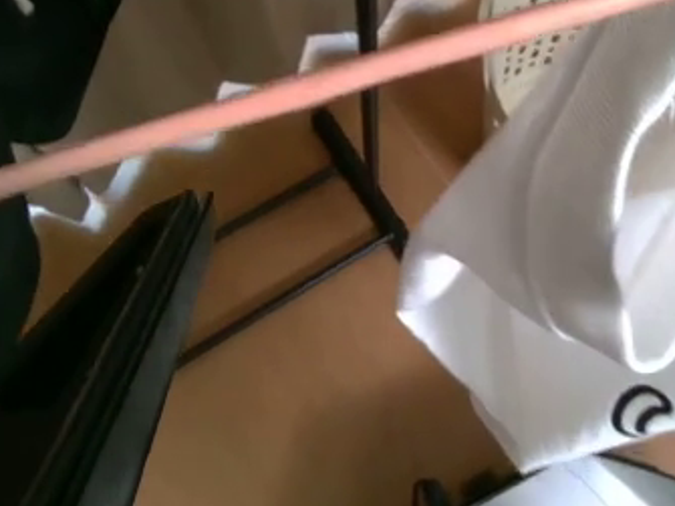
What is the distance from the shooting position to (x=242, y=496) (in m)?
1.070

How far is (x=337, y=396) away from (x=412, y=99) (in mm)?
575

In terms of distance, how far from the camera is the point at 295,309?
3.778 ft

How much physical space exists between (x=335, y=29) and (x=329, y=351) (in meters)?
0.564

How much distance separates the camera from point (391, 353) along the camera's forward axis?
1.115 m

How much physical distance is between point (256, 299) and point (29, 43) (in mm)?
717

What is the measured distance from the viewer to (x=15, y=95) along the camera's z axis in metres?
0.496

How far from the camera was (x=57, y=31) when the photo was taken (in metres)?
0.515

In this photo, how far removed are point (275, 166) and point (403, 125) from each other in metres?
0.255

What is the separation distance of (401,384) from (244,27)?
62.6cm

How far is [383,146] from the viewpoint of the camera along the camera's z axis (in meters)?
1.227

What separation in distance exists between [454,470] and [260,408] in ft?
1.092

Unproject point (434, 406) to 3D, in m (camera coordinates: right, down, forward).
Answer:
(0.161, 0.254, 1.084)

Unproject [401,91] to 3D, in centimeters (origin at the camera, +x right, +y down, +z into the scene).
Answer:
(12.6, -31.6, 126.6)

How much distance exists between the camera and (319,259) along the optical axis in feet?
3.826

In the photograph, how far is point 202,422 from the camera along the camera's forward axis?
1.110 metres

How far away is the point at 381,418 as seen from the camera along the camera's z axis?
3.562ft

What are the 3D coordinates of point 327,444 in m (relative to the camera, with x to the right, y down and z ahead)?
(-0.015, 0.312, 1.082)
